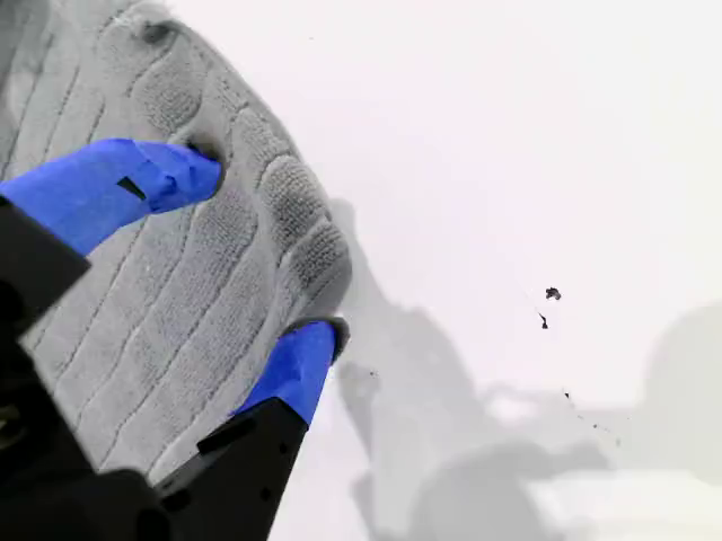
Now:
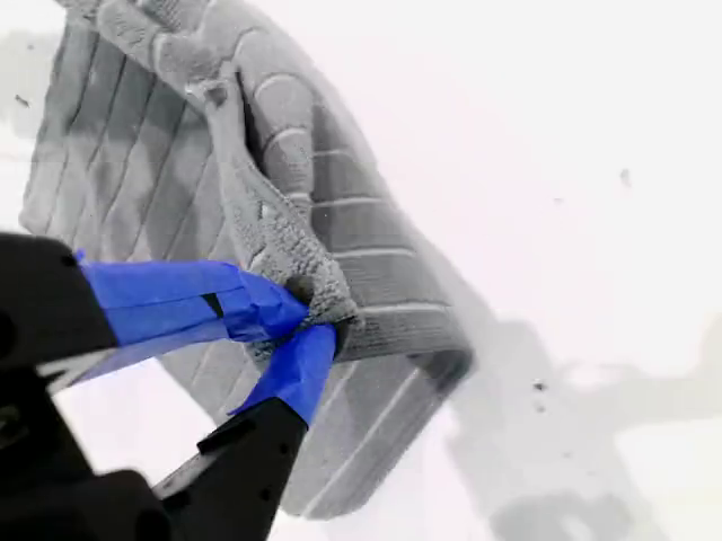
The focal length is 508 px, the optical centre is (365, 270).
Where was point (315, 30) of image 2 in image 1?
out of view
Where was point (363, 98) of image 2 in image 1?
out of view
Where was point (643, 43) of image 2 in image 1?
out of view
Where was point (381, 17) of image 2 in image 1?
out of view
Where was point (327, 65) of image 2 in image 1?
out of view
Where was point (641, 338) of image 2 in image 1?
out of view
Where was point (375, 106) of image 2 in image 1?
out of view
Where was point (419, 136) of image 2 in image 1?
out of view
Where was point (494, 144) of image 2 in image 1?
out of view
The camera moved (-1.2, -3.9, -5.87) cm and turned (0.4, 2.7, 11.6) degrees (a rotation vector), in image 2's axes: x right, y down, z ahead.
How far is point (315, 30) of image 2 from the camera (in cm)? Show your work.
Match in image 1: out of view, so can't triangulate
Depth by eye ≈ 21.4 cm
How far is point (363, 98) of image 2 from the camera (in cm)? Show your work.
Match in image 1: out of view, so can't triangulate
Depth by eye ≈ 21.0 cm
